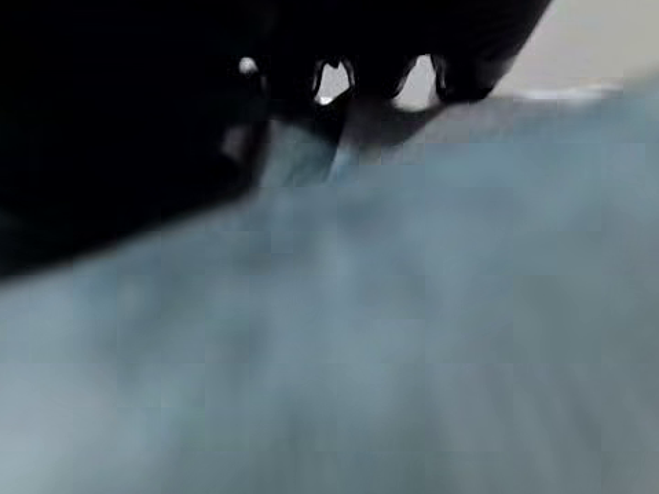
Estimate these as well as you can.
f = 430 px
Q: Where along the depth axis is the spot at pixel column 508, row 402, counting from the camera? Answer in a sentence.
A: I'd estimate 5.8 centimeters.
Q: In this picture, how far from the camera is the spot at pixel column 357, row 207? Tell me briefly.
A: Maybe 7.9 centimeters.
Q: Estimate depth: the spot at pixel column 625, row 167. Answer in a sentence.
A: That's 7.9 centimeters.
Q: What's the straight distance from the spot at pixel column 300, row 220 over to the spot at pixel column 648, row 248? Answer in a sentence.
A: They're about 5.6 centimeters apart.
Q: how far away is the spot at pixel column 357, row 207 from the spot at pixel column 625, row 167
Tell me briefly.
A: 4.7 centimeters or so.
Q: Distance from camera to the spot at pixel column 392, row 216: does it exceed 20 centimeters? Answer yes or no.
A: No.
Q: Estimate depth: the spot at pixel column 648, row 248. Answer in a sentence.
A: It's 7.0 centimeters away.
